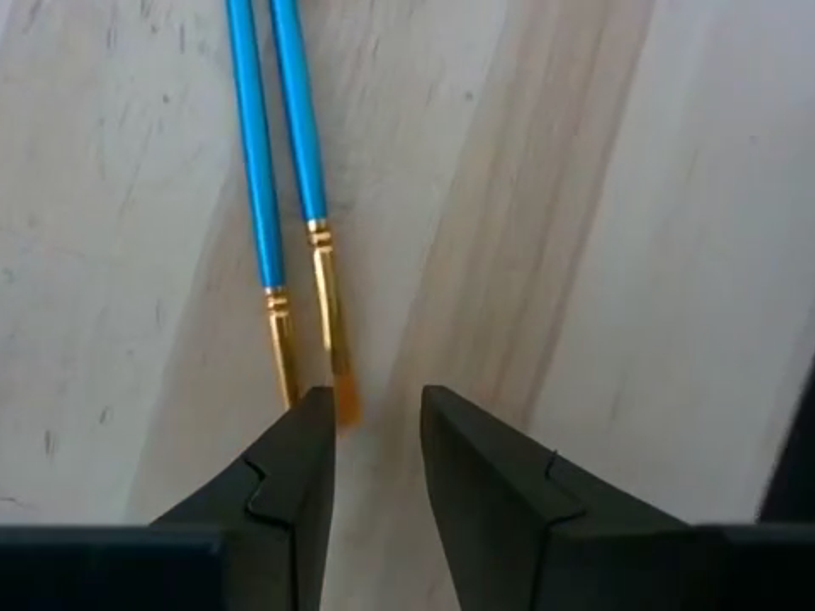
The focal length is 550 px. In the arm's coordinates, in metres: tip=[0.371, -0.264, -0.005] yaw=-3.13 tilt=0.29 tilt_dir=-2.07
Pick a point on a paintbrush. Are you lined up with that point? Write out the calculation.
Paintbrush: pixel (294, 70)
Going straight down, the gripper lands at: (373, 398)
Error right in the picture ≈ -0.016 m
Error up in the picture ≈ 0.065 m
Picture right, in the arm's axes = (cos(yaw), sin(yaw)) = (cos(-3.13), sin(-3.13)) = (-1.000, -0.012)
Picture up, in the arm's axes = (-sin(yaw), cos(yaw)) = (0.012, -1.000)
Move = error right × picture right + error up × picture up = -0.016 × (-1.000, -0.012) + 0.065 × (0.012, -1.000) = (0.017, -0.065) m
Target = tip + move = (0.371, -0.264) + (0.017, -0.065) = (0.388, -0.329) m
Length of the move = √(0.017² + (-0.065)²) = 0.067 m
Lined up (within 0.02 m)? 0.067 ≥ 0.02, so no
